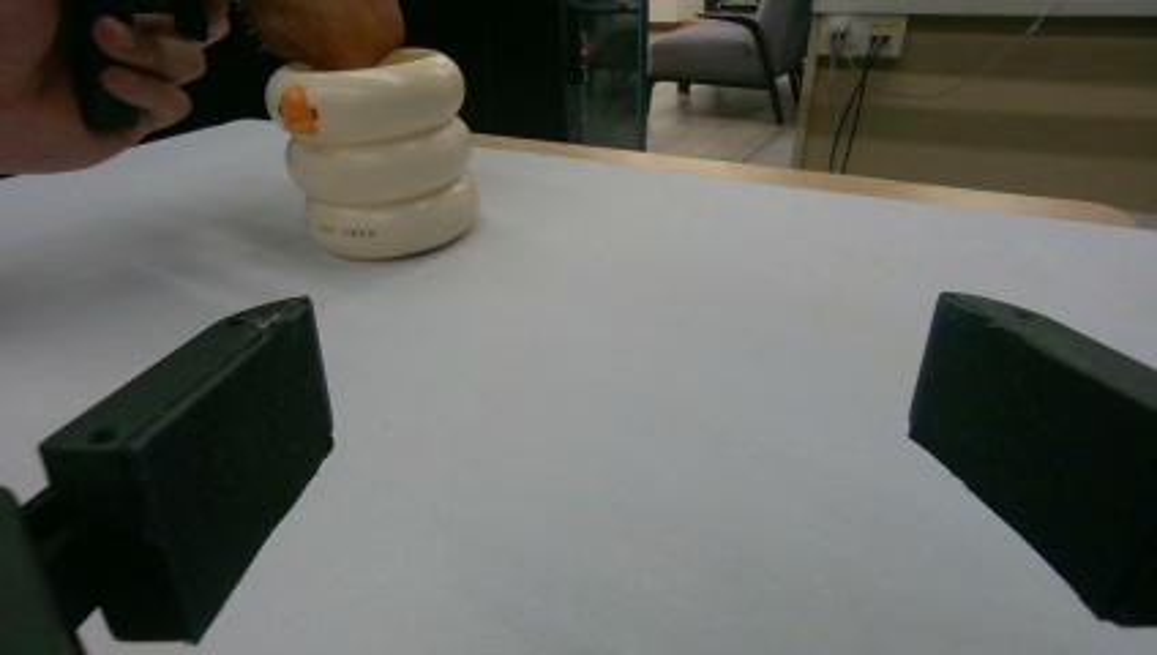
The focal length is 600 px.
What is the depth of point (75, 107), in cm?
28.0
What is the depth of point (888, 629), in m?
0.144
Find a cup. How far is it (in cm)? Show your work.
Position in the image: (375, 156)
Endpoints: (361, 70), (388, 256)
Apparent size = sqrt((388 - 361)^2 + (256 - 70)^2) = 188 px
Actual size: about 9.4 cm
Depth = focal length * actual size / apparent size = 600 * 9.4 / 188 = 30.0 cm
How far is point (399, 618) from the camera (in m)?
0.154
